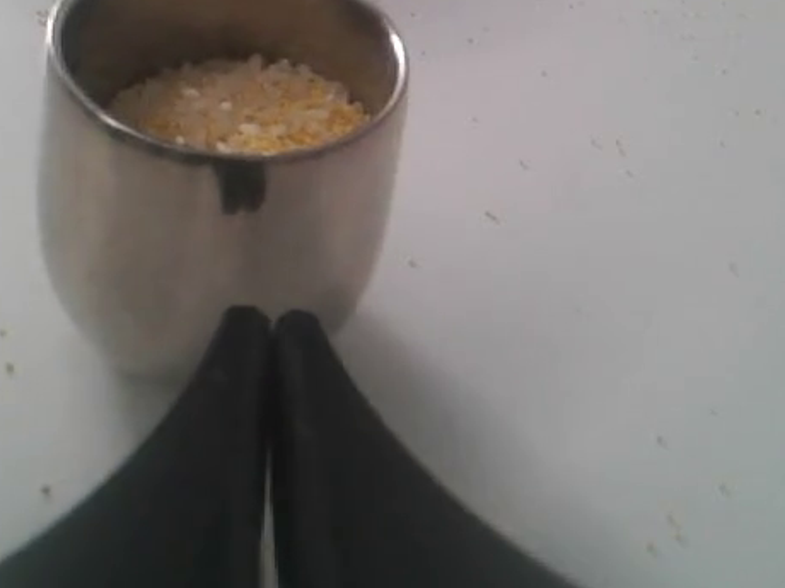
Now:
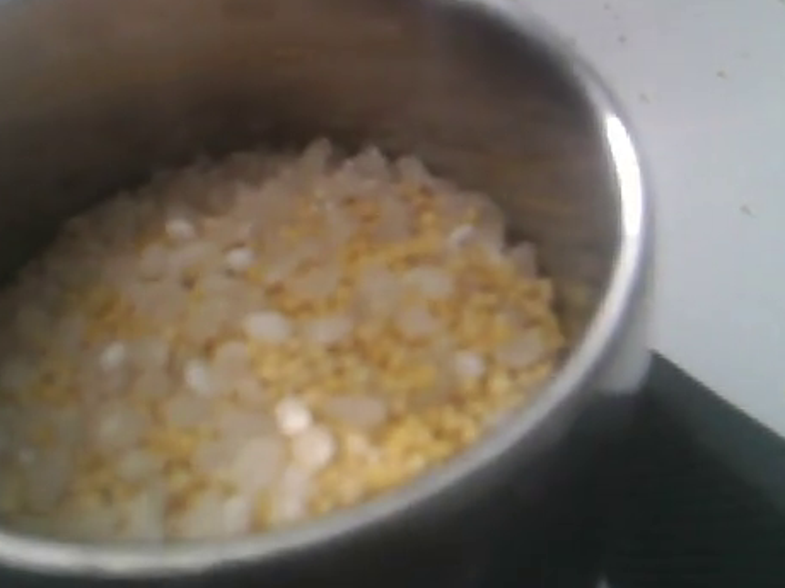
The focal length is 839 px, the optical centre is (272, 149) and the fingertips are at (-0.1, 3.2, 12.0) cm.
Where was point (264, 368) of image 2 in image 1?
[251, 143]
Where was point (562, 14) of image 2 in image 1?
out of view
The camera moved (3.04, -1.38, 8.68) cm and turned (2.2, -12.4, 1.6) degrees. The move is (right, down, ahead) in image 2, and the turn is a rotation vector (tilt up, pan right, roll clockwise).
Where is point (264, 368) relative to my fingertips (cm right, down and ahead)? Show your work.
Same point in image 1: (251, 143)
Lens distortion: small
Without the rotation = (251, 143) rotated by (-2.2, 12.4, -1.6) degrees = (435, 174)
Shift in y = 174 − 368 = -194 px
Pixels from centre = 174 − 149 = 25 px
Depth = (focal length × move down − pixels from centre × move ahead) ÷ shift = (839 × (-1.38) − 25 × 8.68) ÷ (-194) = (-1157.82 − 217) ÷ (-194) = -1374.82 ÷ (-194) = 7.1 cm
Right of the camera = (x − centre x) × depth ÷ focal length = (264 − 272) × 7.1 ÷ 839 = -0.1 cm
Down from the camera = (y − centre y) × depth ÷ focal length = (368 − 149) × 7.1 ÷ 839 = 1.9 cm
Offset = (right, down, depth) − fingertips = (-0.1, 1.9, 7.1) − (-0.1, 3.2, 12.0) = (0.0, -1.3, -4.9) cm
Would closing now pinch that exact spot? no
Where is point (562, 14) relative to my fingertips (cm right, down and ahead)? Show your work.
Same point in image 1: out of view, so can't triangulate
Depth by eye ≈ 21.7 cm
Right of the camera = (x − centre x) × depth ÷ focal length = (562 − 272) × 21.7 ÷ 839 = 7.5 cm
Down from the camera = (y − centre y) × depth ÷ focal length = (14 − 149) × 21.7 ÷ 839 = -3.5 cm
Offset = (right, down, depth) − fingertips = (7.5, -3.5, 21.7) − (-0.1, 3.2, 12.0) = (7.6, -6.7, 9.7) cm
Would closing now pinch that exact spot? no
